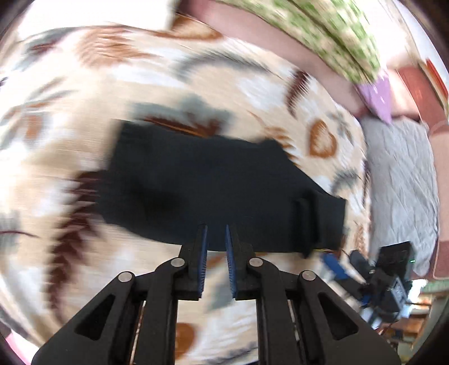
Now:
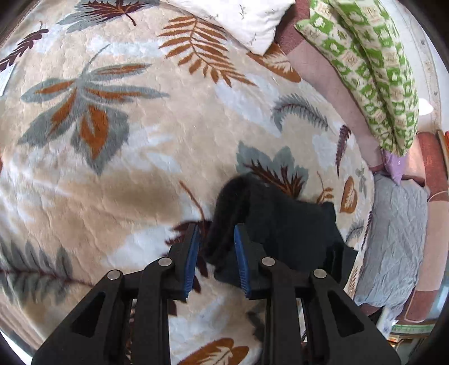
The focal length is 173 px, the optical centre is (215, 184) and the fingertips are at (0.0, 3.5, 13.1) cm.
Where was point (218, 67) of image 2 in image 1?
[119, 56]
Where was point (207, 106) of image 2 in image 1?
[104, 86]
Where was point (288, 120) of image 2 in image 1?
[201, 73]
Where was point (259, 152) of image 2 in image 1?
[159, 106]
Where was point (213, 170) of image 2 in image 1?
[106, 130]
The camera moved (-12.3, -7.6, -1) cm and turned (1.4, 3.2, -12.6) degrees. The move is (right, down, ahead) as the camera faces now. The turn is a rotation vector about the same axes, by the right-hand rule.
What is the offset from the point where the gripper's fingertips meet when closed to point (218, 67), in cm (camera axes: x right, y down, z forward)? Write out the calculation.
In image 1: (119, 56)
Lens distortion: too large to triangulate
Depth ≈ 20.0 cm
Right of the camera ≈ 0.4 cm
Down from the camera ≈ -16.1 cm
From the fingertips = (right, down, depth) - fingertips = (0.4, -16.1, 20.0) - (0.0, 3.5, 13.1) = (0.4, -19.6, 6.9) cm
Between the fingers? no
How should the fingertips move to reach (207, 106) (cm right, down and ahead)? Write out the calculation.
In image 1: (104, 86)
Lens distortion: too large to triangulate
Depth ≈ 18.5 cm
Right of the camera ≈ -1.0 cm
Down from the camera ≈ -9.0 cm
From the fingertips = (right, down, depth) - fingertips = (-1.0, -9.0, 18.5) - (0.0, 3.5, 13.1) = (-1.0, -12.5, 5.4) cm
Between the fingers? no
